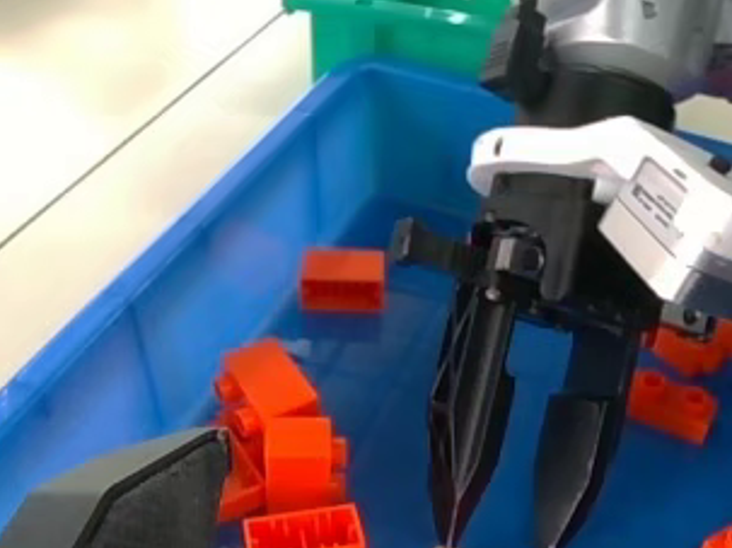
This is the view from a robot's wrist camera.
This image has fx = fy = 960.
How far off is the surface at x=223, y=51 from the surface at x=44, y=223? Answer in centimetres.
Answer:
17.2 cm
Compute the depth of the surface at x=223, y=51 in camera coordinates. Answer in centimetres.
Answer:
52.3 cm
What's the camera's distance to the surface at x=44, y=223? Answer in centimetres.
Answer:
38.9 cm
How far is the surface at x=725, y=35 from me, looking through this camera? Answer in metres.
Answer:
0.271 m
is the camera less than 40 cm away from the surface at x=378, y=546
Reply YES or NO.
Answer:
YES
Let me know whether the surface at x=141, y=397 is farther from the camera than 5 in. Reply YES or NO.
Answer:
YES
